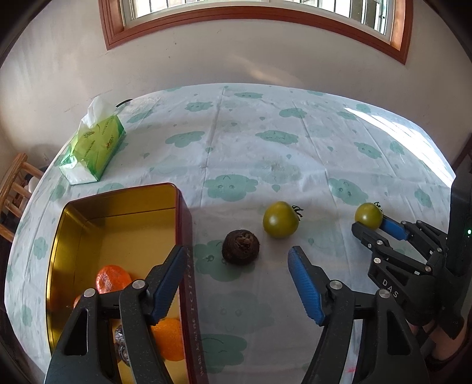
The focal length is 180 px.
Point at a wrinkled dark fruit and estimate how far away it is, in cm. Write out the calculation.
Location: (239, 250)
Edge pixels: (222, 244), (259, 250)
Span in pixels = √((259 − 222)² + (250 − 244)²) = 37 px
Physical span ≈ 3.5 cm
Depth = focal length × physical span ÷ span in pixels = 180 × 3.5 ÷ 37 = 17.0 cm
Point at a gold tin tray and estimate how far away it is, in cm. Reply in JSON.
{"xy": [130, 228], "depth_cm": 19.5}
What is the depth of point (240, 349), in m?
0.125
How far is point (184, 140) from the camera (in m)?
0.288
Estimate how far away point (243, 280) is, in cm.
16.5
